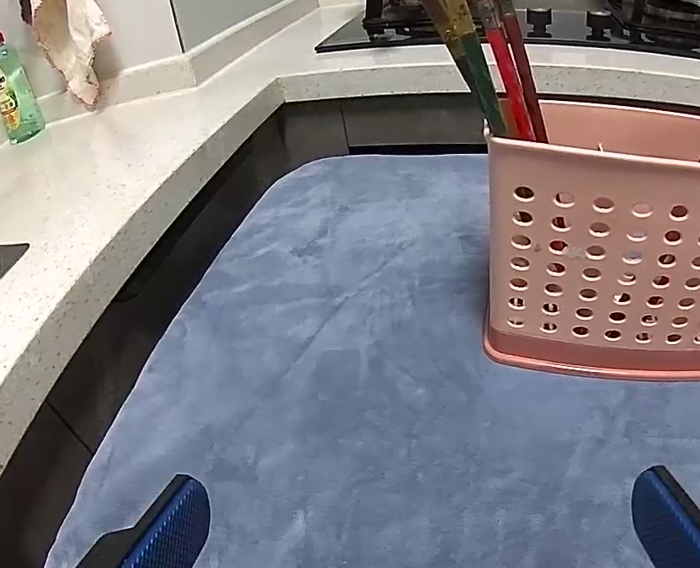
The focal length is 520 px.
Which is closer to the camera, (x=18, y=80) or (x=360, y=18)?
(x=18, y=80)

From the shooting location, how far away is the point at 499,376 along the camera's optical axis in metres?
0.294

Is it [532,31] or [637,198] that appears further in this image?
[532,31]

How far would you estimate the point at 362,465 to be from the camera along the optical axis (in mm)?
264

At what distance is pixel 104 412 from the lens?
0.396 meters

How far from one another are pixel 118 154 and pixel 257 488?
1.475ft

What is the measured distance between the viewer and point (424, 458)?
0.260 meters

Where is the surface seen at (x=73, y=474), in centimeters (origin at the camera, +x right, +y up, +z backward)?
(-22.6, -14.5, -35.3)

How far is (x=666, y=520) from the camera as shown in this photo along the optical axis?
8.0 centimetres

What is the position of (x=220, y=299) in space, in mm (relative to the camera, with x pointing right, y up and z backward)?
(-101, -11, -394)

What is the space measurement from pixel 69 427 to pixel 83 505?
11.1 centimetres

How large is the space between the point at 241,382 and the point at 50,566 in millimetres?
174

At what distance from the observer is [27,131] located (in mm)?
761

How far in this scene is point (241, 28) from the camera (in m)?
0.795

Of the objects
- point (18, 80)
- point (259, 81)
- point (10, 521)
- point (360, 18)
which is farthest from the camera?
point (360, 18)

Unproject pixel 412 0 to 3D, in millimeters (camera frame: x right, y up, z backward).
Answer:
(95, 502, -813)

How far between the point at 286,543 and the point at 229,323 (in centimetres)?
17.6

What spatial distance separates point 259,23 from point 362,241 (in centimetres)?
64.1

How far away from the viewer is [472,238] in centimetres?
40.1

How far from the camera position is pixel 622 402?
0.262m

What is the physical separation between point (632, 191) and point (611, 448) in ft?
0.447

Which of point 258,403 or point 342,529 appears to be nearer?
point 342,529

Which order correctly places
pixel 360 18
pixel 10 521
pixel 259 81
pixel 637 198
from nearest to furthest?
pixel 637 198 → pixel 10 521 → pixel 259 81 → pixel 360 18
